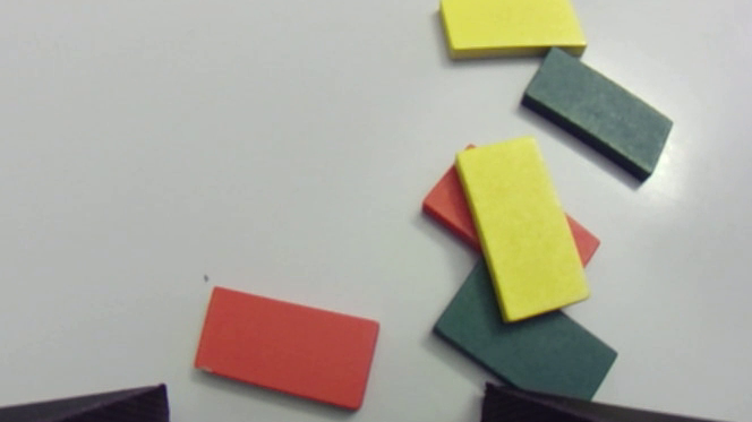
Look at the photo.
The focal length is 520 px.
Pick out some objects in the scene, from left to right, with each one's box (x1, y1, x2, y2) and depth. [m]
- red rectangular block: [195, 287, 379, 410]; 0.119 m
- red rectangular block: [422, 165, 600, 267]; 0.121 m
- dark green rectangular block: [434, 261, 617, 399]; 0.111 m
- yellow rectangular block: [456, 137, 589, 322]; 0.110 m
- dark green rectangular block: [522, 49, 673, 181]; 0.122 m

